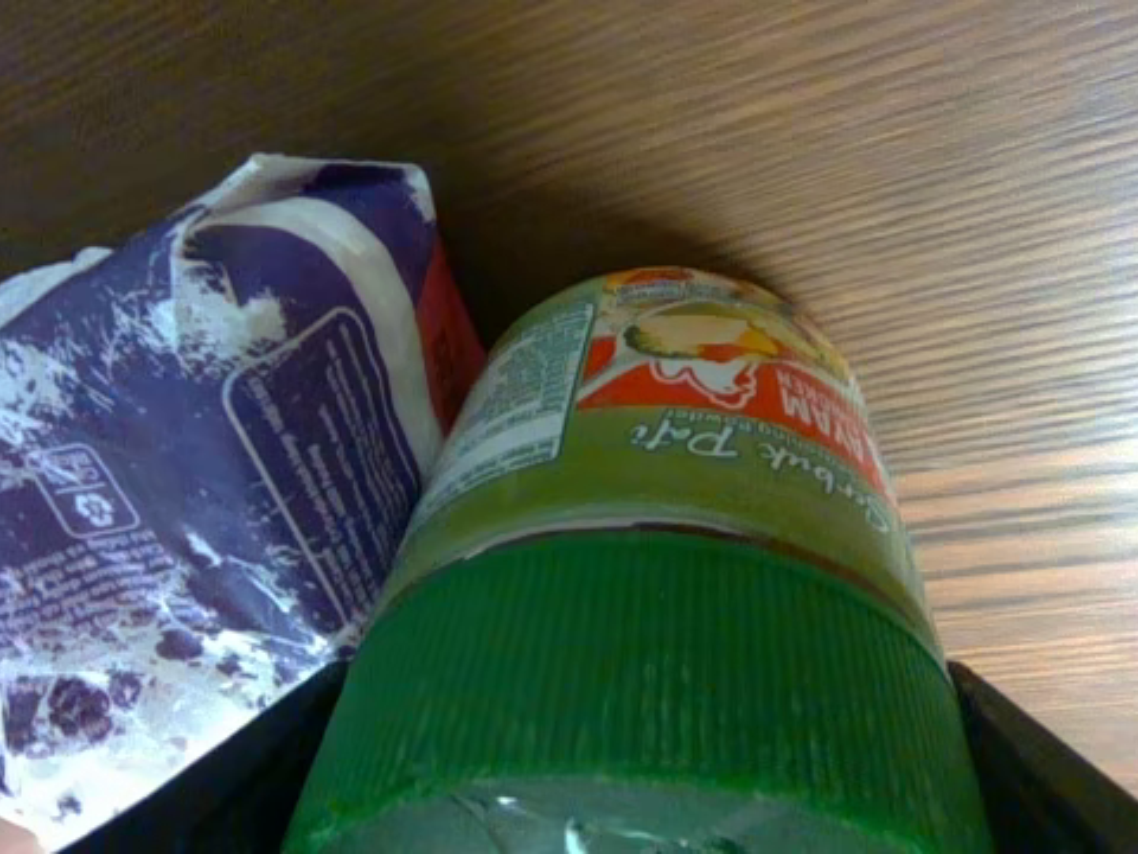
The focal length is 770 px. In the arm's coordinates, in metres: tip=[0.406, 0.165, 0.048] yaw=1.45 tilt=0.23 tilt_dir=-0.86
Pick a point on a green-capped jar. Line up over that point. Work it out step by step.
Green-capped jar: pixel (648, 679)
Where the gripper would land: (684, 442)
Offset right in the image ≈ 0.004 m
Offset up in the image ≈ 0.033 m (measured parallel to the ground, though from here the point appears below the landing spot)
Image right, in the arm's axes = (cos(yaw), sin(yaw)) = (cos(1.45), sin(1.45)) = (0.121, 0.993)
Image up, in the arm's axes = (-sin(yaw), cos(yaw)) = (-0.993, 0.121)
Move = offset right * image right + offset up * image up = 0.004 * (0.121, 0.993) + 0.033 * (-0.993, 0.121) = (-0.032, 0.008) m
New position = tip + move = (0.406, 0.165) + (-0.032, 0.008) = (0.374, 0.173) m
Length of the move = sqrt((-0.032)^2 + 0.008^2) = 0.033 m
Lined up before moving (within 0.02 m)? 0.033 >= 0.02, so no
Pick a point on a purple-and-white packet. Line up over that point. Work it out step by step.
Purple-and-white packet: pixel (169, 413)
Where the gripper would land: (684, 442)
Offset right in the image ≈ -0.048 m
Offset up in the image ≈ 0.038 m
Image right, in the arm's axes = (cos(yaw), sin(yaw)) = (cos(1.45), sin(1.45)) = (0.121, 0.993)
Image up, in the arm's axes = (-sin(yaw), cos(yaw)) = (-0.993, 0.121)
Move = offset right * image right + offset up * image up = -0.048 * (0.121, 0.993) + 0.038 * (-0.993, 0.121) = (-0.044, -0.043) m
New position = tip + move = (0.406, 0.165) + (-0.044, -0.043) = (0.362, 0.122) m
Length of the move = sqrt((-0.044)^2 + (-0.043)^2) = 0.062 m
Lined up before moving (within 0.02 m)? 0.062 >= 0.02, so no
